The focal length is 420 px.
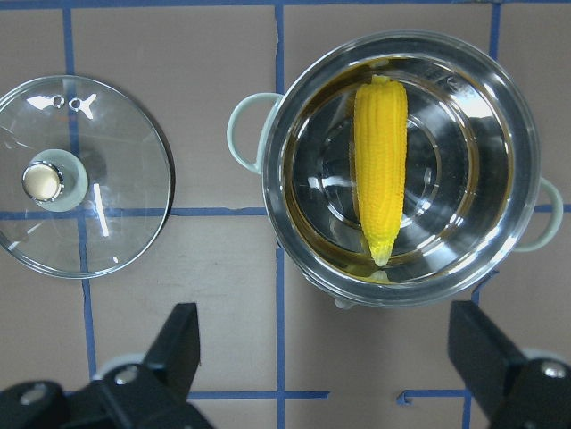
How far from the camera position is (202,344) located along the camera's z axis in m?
0.53

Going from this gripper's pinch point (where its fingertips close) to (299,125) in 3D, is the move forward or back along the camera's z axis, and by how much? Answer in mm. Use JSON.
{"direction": "forward", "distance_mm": 217}

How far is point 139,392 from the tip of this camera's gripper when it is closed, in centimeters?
8.0

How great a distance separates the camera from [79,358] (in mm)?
531

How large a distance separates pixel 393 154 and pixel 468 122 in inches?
3.21

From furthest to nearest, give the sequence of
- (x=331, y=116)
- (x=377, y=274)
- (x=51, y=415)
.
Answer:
(x=331, y=116), (x=377, y=274), (x=51, y=415)

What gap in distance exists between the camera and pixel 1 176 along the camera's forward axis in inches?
19.63

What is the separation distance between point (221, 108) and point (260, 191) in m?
0.11

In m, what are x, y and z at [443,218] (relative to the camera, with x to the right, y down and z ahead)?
(0.165, 0.006, 0.457)

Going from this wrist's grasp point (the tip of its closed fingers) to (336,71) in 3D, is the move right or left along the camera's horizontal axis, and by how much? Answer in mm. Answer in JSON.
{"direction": "right", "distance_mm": 26}

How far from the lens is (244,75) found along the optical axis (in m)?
0.48

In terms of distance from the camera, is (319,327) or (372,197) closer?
(372,197)

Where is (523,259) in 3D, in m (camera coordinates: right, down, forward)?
(0.283, 0.057, 0.511)

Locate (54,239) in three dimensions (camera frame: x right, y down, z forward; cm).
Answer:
(-29.1, 3.3, 50.9)

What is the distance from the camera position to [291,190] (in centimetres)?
41.2

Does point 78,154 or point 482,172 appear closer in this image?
point 482,172

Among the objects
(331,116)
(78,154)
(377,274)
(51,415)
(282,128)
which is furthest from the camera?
(78,154)

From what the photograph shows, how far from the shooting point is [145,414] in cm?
8.1

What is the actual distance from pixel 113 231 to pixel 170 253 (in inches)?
2.89

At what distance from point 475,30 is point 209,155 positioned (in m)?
0.34

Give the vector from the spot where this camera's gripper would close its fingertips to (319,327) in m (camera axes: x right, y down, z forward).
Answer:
(0.022, 0.105, 0.365)

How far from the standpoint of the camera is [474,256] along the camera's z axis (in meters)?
0.38

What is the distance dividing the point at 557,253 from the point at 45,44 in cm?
65.4

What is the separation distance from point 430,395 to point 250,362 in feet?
0.78

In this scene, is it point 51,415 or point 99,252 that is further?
point 99,252

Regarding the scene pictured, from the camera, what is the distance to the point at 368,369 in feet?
1.75

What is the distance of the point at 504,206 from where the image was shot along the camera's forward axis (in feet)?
1.23
